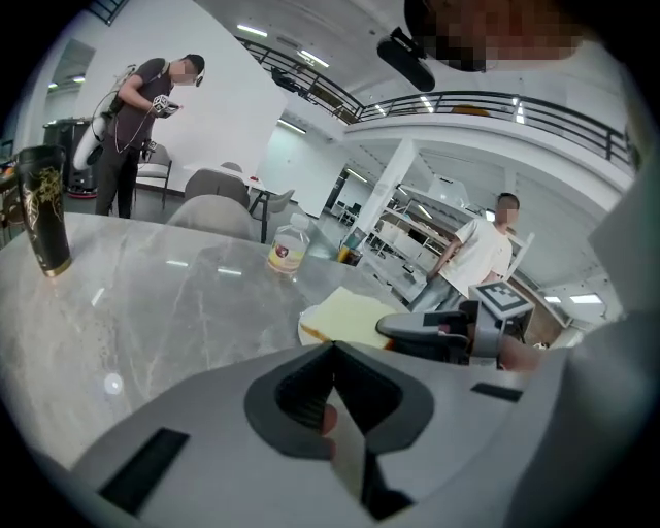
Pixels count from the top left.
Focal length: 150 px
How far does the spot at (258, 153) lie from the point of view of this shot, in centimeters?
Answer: 191.1 cm
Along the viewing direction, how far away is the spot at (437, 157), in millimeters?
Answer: 2277 mm
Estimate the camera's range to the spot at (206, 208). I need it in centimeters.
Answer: 43.6 cm
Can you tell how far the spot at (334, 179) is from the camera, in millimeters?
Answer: 5161 mm
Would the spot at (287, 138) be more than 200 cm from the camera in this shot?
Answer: Yes
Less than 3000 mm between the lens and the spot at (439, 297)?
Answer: Yes
